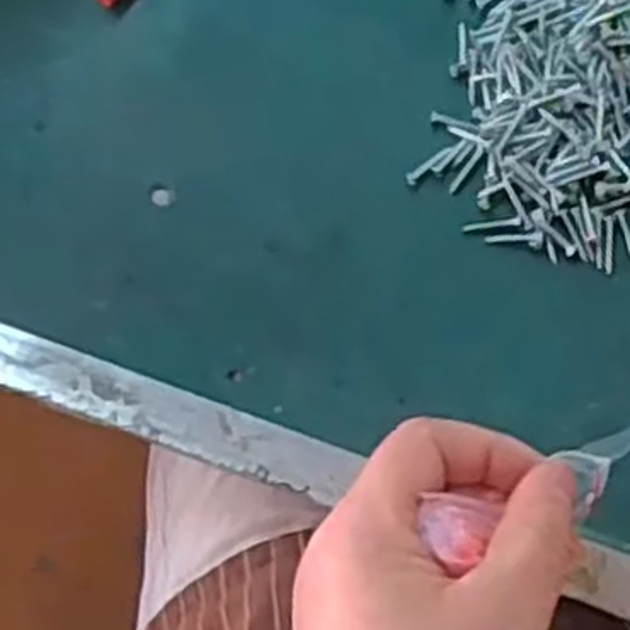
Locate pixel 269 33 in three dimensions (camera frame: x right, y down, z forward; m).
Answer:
(-0.017, -0.105, 0.417)

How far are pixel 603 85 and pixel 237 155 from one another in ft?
0.443

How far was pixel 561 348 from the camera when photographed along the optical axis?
394 mm

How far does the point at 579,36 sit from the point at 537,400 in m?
0.133

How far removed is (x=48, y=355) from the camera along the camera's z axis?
0.399 m

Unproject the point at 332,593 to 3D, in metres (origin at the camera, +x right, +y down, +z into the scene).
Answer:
(0.005, 0.074, 0.299)

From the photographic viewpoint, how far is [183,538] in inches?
17.51

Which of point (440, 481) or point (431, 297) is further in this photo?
point (431, 297)

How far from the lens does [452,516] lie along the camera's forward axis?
1.013 feet

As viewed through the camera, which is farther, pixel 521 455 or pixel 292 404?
pixel 292 404

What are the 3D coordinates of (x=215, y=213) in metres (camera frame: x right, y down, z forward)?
(-0.036, -0.037, 0.407)

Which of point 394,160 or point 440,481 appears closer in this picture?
point 440,481

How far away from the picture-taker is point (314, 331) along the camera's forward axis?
15.80 inches

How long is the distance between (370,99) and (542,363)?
11.5cm

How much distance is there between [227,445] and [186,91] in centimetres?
13.2

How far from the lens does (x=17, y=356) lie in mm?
399

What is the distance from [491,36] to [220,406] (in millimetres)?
167

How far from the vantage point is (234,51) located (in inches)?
16.44

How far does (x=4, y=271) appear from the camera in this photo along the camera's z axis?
404 millimetres

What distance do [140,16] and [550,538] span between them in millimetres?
245

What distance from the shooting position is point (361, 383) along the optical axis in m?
0.397
